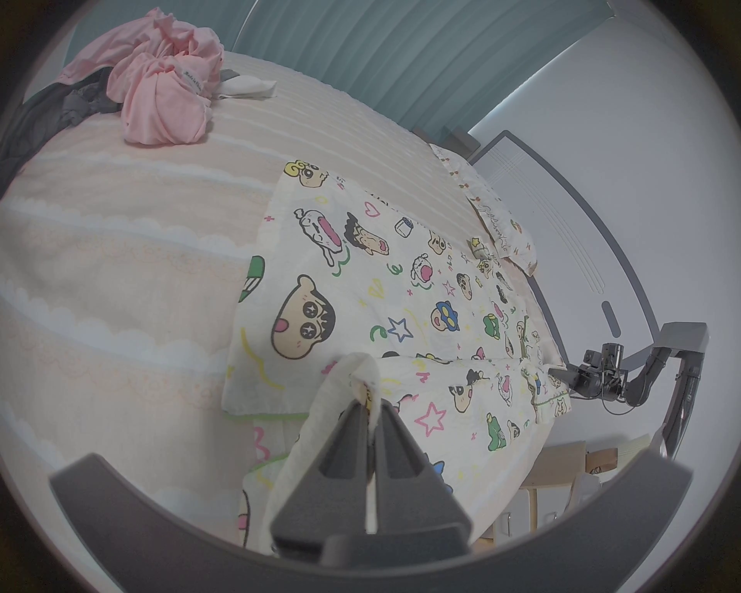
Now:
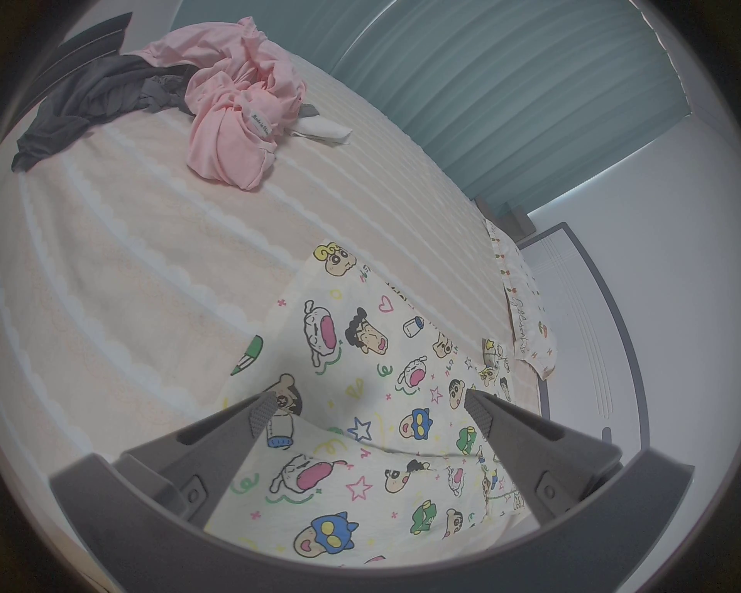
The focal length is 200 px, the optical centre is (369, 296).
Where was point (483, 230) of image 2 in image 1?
[430, 154]
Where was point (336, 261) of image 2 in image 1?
[309, 174]
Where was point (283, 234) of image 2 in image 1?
[245, 167]
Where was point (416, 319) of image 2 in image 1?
[404, 219]
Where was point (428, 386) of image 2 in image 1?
[439, 280]
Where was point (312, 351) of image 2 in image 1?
[321, 248]
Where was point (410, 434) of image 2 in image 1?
[444, 327]
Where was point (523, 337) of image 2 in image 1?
[500, 236]
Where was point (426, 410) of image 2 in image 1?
[447, 303]
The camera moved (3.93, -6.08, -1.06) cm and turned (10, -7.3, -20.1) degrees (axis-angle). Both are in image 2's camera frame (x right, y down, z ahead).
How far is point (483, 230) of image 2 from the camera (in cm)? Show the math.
Same point in image 1: (430, 154)
Lens distortion: too large to triangulate
Estimated depth: about 86.7 cm
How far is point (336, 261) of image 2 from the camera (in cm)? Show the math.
Same point in image 1: (309, 174)
Lens distortion: too large to triangulate
Estimated depth: about 21.2 cm
